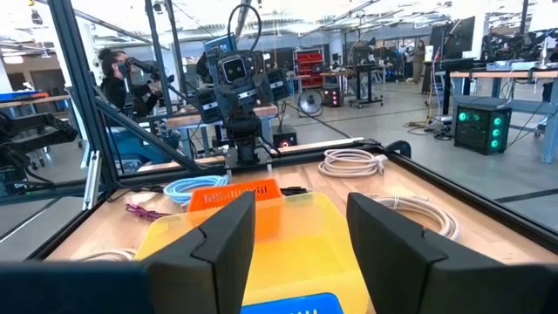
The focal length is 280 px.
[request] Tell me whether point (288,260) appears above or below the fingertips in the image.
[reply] Below.
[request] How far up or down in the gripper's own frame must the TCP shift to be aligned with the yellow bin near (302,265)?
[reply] Down 0.213 metres.
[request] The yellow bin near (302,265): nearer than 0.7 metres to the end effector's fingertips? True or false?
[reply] True.
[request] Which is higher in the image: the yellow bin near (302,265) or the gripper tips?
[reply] The gripper tips.
